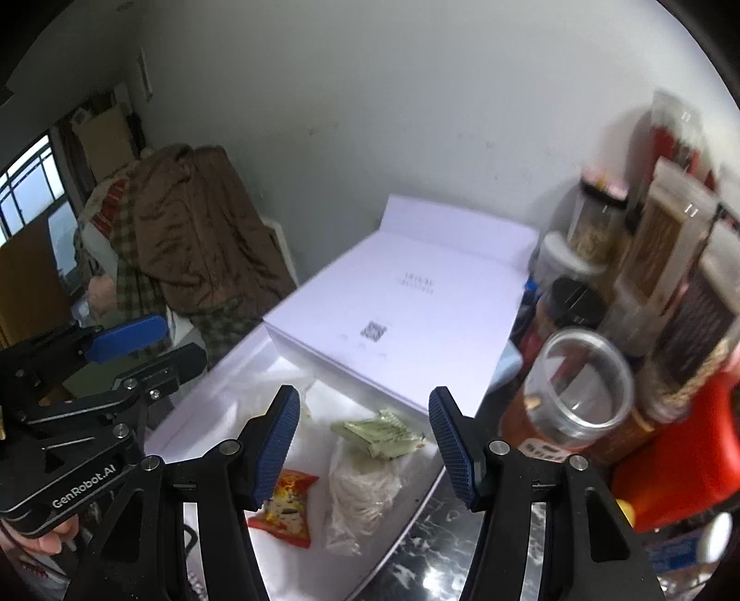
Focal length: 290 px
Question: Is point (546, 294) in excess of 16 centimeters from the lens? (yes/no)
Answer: yes

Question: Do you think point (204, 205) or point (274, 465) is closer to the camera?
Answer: Point (274, 465), I think.

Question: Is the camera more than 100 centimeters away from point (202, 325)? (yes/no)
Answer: no

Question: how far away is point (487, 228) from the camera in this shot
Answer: About 32.8 centimeters.

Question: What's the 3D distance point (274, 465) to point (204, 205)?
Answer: ~72.6 centimeters

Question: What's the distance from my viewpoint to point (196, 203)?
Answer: The depth is 57.9 centimeters.

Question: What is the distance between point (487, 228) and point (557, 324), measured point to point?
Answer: approx 17.4 centimeters

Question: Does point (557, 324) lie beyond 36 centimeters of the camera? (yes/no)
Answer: no

